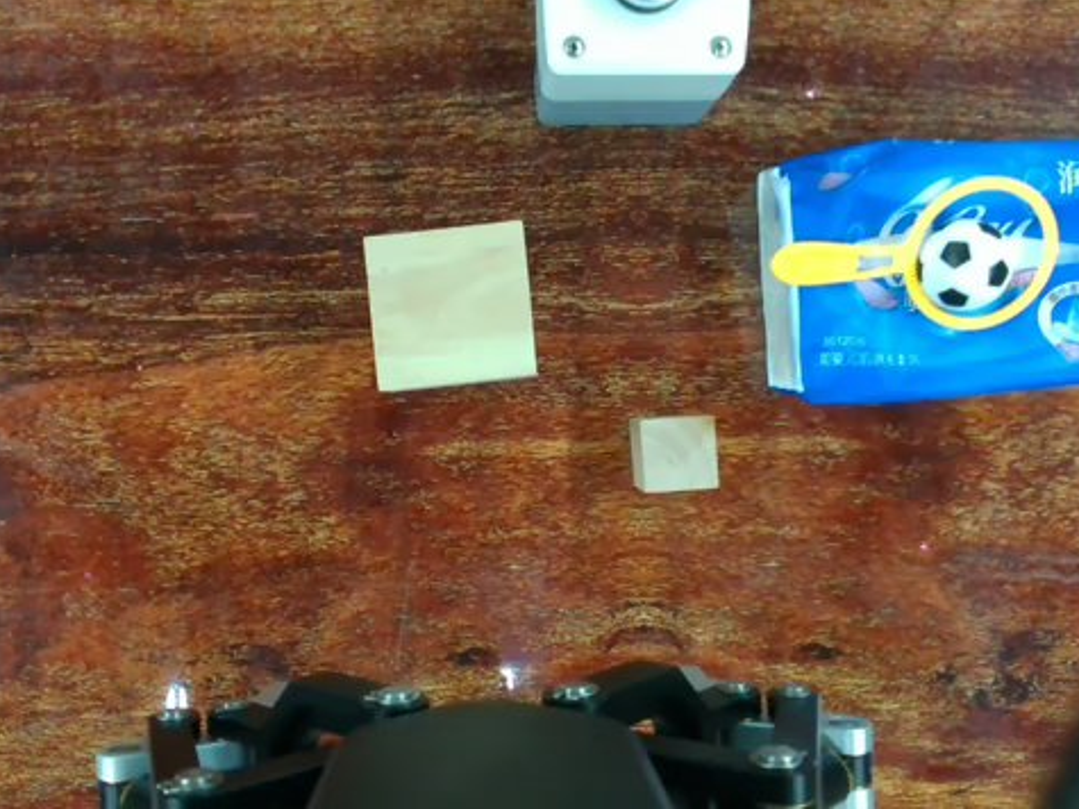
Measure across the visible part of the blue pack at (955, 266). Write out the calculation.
Physical size ~ 10.0 cm
Opposite edges: (951, 141), (961, 393)
Size in the image = sqrt((961 - 951)**2 + (393 - 141)**2) = 252 px
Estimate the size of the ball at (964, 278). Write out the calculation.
Physical size ~ 3.5 cm
Opposite edges: (964, 221), (964, 312)
Size in the image = 312 - 221 = 91 px
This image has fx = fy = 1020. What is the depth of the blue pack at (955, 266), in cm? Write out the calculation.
Depth = focal length * physical size / size in the image = 1020 * 10.0 / 252 = 40.5 cm
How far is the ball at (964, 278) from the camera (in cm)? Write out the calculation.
Depth = focal length * physical size / size in the image = 1020 * 3.5 / 91 = 39.2 cm
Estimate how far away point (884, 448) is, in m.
0.45
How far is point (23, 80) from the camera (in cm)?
44.0
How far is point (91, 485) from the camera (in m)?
0.44
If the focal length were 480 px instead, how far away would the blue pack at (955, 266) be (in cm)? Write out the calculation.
Depth = focal length * physical size / size in the image = 480 * 10.0 / 252 = 19.0 cm
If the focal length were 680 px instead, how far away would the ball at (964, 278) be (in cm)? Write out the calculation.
Depth = focal length * physical size / size in the image = 680 * 3.5 / 91 = 26.2 cm
